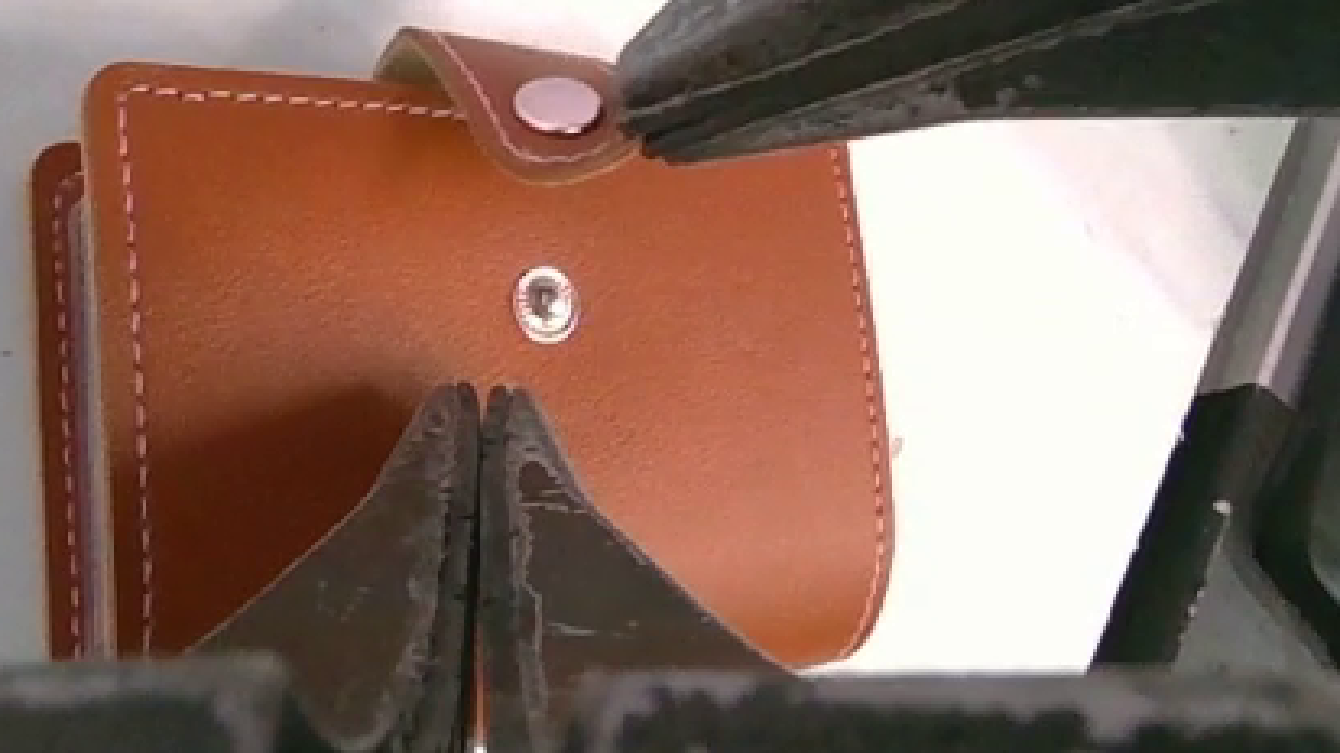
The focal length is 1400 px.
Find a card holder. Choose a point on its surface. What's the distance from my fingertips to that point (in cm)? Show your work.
Where the fingertips would meet: at (482, 419), depth ≈ 14.9 cm
Card holder: at (322, 245), depth ≈ 14.6 cm
Ahead = object depth − fingertip depth = 14.6 − 14.9 = -0.3 cm
Right of the fingertips ≈ -1.7 cm
Down from the fingertips ≈ -1.8 cm
Distance = √(ahead² + right² + down²) = √((-0.3)² + (-1.7)² + (-1.8)²) = 2.5 cm
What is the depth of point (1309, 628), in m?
0.269
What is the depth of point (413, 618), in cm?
8.5
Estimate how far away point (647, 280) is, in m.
0.167
